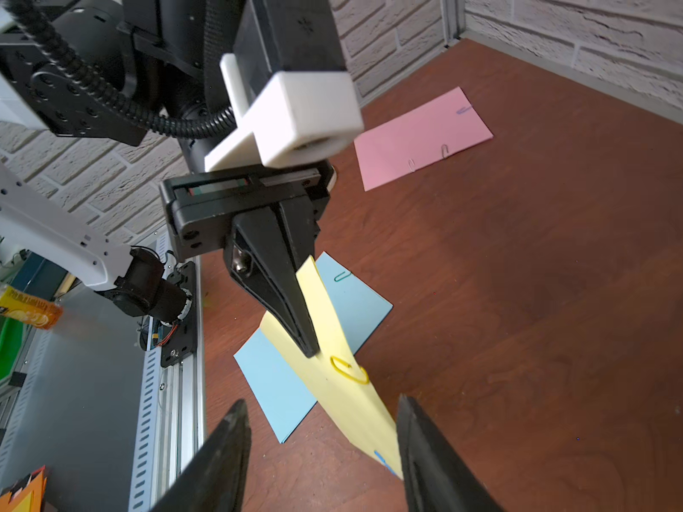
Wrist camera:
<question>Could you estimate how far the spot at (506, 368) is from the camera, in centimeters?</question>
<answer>about 30.4 cm</answer>
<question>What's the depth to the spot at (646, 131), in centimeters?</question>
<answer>about 37.2 cm</answer>
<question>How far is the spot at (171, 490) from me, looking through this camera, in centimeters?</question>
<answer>about 6.2 cm</answer>
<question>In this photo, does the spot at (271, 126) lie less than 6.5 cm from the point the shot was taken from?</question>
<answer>nope</answer>
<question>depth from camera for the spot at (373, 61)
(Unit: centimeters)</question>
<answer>about 65.4 cm</answer>
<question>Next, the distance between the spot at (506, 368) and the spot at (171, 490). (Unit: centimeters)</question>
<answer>about 32.2 cm</answer>
